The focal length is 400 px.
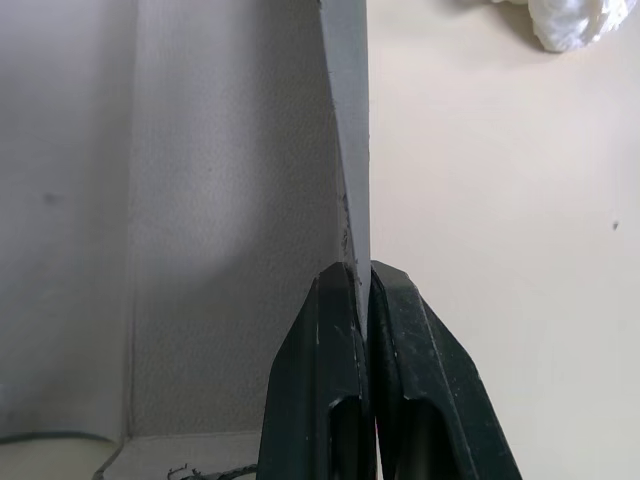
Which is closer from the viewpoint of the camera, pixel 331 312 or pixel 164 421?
pixel 331 312

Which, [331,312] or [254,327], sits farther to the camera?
[254,327]

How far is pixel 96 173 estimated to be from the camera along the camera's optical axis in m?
0.122

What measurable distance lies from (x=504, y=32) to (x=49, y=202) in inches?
6.36

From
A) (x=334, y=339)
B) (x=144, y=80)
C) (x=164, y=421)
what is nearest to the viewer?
(x=334, y=339)

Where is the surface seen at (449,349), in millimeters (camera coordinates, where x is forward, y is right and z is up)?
(65, 21, -18)

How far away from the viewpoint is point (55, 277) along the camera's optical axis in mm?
114

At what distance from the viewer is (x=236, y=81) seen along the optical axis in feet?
0.418

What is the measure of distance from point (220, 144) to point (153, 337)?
6.0 centimetres

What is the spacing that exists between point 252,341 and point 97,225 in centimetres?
5.9

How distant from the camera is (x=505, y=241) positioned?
12.2 cm

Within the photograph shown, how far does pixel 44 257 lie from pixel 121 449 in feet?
0.196

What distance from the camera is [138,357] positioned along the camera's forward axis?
0.105 m

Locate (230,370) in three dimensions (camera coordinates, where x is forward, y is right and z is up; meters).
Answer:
(0.103, -0.024, -0.034)

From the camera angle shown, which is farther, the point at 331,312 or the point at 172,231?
the point at 172,231

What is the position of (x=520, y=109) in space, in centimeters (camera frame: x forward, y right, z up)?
(13.2, 6.7, 4.5)

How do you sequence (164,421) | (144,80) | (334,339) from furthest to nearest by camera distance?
(144,80) → (164,421) → (334,339)

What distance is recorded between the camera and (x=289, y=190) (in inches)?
4.63

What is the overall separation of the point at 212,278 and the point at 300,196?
35 millimetres

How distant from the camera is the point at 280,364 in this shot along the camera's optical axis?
0.212ft

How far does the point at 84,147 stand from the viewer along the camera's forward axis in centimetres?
12.4

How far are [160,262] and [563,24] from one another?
14.8 cm

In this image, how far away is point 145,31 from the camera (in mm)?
132
